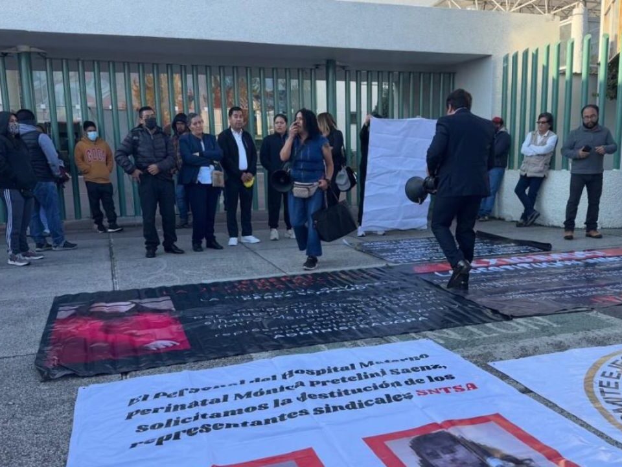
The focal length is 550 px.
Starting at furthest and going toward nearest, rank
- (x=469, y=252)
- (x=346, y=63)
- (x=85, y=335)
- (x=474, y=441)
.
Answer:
(x=346, y=63)
(x=469, y=252)
(x=85, y=335)
(x=474, y=441)

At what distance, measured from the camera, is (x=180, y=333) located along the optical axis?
12.8ft

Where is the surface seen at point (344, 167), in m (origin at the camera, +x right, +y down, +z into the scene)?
(0.44, -0.86, 7.19)

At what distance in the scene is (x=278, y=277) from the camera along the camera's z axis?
554 centimetres

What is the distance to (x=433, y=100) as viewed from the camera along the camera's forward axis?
10.7 metres

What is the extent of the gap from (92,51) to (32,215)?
312cm

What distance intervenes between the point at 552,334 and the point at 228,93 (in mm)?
7542

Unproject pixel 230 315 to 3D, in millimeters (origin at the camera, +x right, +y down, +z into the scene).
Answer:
(-623, 639, 4302)

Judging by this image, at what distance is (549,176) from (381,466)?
752 centimetres

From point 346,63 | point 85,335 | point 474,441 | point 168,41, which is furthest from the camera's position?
point 346,63

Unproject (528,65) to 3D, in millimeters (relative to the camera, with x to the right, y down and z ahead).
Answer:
(3623, -2802, 9097)

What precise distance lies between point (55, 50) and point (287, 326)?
710 cm

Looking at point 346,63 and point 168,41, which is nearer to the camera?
point 168,41

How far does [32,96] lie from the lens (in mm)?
8694

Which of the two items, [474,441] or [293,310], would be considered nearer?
[474,441]

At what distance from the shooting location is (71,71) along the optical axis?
9249mm

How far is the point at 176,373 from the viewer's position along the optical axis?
321 centimetres

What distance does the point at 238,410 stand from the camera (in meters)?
2.73

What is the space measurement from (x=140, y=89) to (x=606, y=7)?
766 cm

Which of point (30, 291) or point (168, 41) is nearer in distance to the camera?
point (30, 291)

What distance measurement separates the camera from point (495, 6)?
20.3 meters

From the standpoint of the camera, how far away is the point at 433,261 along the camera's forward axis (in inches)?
243

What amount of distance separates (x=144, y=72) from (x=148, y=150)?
3577 millimetres
